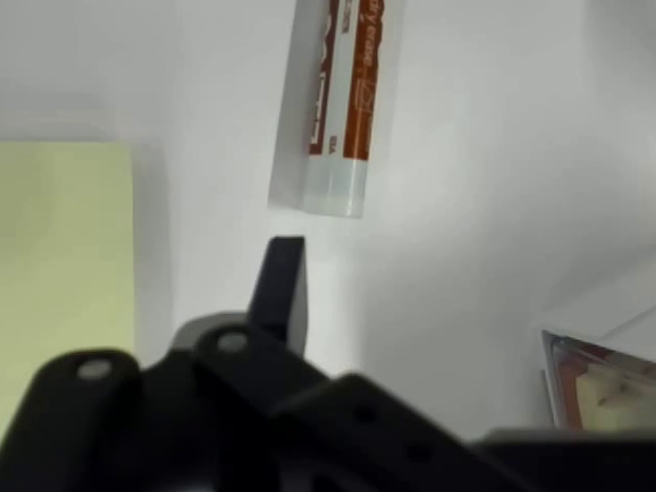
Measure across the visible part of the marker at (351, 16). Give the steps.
Actual size: about 1.6 cm
Edges: (329, 14), (383, 21)
Size in pixels = sqrt((383 - 329)^2 + (21 - 14)^2) = 54 px
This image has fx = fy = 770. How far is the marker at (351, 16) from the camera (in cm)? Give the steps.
Depth = focal length * actual size / size in pixels = 770 * 1.6 / 54 = 22.8 cm
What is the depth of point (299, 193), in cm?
23.4
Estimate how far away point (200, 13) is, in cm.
21.4
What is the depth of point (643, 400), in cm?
27.3
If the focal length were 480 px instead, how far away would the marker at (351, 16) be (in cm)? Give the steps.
Depth = focal length * actual size / size in pixels = 480 * 1.6 / 54 = 14.2 cm
